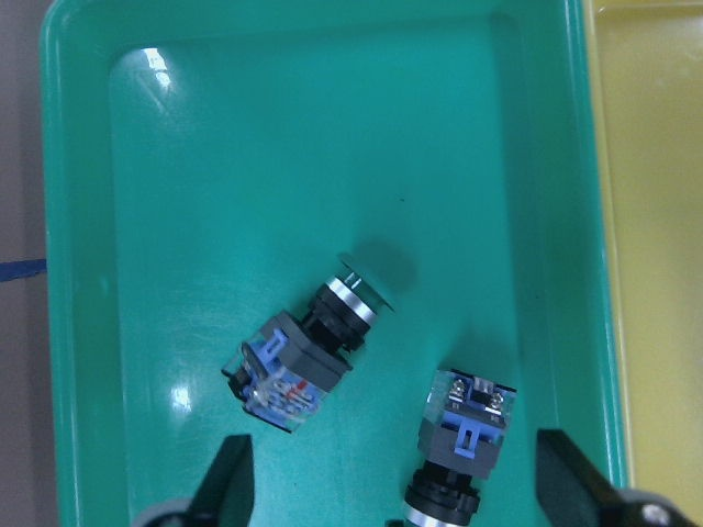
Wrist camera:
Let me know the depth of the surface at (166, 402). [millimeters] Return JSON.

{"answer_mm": 248}

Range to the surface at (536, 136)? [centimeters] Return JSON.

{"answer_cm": 25.4}

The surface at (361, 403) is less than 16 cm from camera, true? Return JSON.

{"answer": false}

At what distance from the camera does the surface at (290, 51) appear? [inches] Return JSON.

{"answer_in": 10.2}

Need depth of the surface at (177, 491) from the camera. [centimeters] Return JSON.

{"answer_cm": 24.7}

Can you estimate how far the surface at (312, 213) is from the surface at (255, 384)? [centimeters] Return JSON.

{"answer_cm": 8.8}

